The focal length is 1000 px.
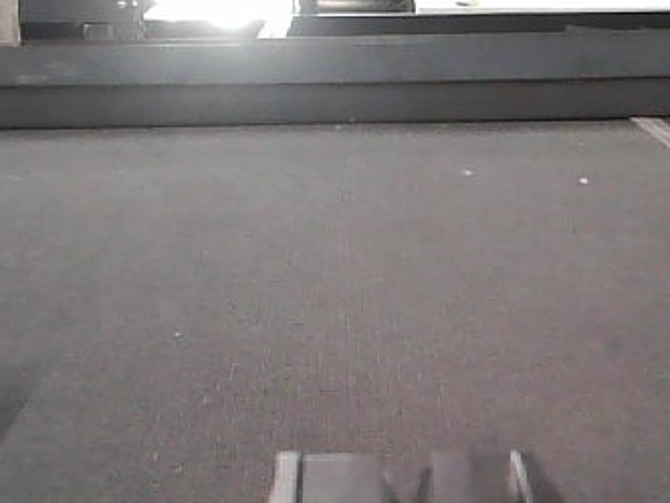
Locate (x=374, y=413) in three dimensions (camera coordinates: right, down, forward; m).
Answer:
(0.018, 0.074, 0.454)

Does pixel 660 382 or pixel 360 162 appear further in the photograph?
pixel 360 162

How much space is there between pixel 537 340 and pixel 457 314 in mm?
52

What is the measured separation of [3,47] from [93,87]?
0.283 ft

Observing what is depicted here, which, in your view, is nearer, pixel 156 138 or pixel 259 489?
pixel 259 489

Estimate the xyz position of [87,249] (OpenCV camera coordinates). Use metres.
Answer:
(-0.161, -0.001, 0.666)

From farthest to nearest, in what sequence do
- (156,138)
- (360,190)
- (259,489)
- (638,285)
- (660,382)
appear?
(156,138) → (360,190) → (638,285) → (660,382) → (259,489)

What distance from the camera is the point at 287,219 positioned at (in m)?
0.708

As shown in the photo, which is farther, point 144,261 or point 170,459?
point 144,261

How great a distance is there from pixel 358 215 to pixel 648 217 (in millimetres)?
205

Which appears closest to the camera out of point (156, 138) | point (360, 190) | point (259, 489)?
point (259, 489)

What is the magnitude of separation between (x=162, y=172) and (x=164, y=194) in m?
0.056

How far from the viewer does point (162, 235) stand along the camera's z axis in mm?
686

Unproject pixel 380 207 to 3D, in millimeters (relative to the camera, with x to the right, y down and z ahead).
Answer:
(33, -32, 725)

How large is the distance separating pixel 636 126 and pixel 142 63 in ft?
1.529

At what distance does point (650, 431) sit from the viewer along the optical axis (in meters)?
0.430

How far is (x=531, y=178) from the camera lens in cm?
78.0

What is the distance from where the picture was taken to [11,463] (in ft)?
1.410

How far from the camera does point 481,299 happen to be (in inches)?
22.36

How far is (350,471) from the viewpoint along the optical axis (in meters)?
0.105

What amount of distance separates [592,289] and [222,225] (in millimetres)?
263

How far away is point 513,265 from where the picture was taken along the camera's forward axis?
0.614 m

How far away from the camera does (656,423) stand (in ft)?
1.433
